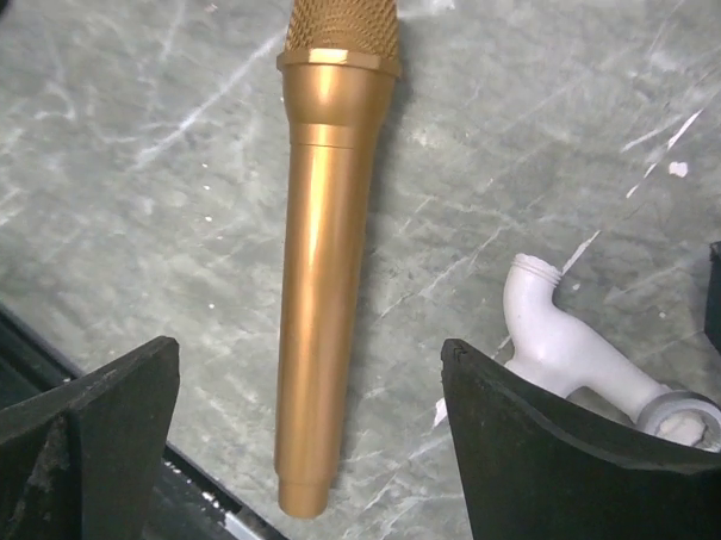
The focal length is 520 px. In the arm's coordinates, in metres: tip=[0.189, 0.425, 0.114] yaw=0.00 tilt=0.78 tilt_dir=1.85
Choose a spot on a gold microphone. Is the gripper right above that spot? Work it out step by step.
Gold microphone: pixel (328, 262)
Where the gripper would land: (373, 297)
Error right in the picture ≈ -0.012 m
Error up in the picture ≈ 0.019 m
Picture right, in the arm's axes = (cos(yaw), sin(yaw)) = (cos(0.00), sin(0.00)) = (1.000, 0.000)
Picture up, in the arm's axes = (-sin(yaw), cos(yaw)) = (0.000, 1.000)
Move = error right × picture right + error up × picture up = -0.012 × (1.000, 0.000) + 0.019 × (0.000, 1.000) = (-0.012, 0.019) m
Goal = tip + move = (0.189, 0.425) + (-0.012, 0.019) = (0.177, 0.444) m
Distance to move = √((-0.012)² + 0.019²) = 0.022 m
Lined up (within 0.02 m)? 0.022 ≥ 0.02, so no
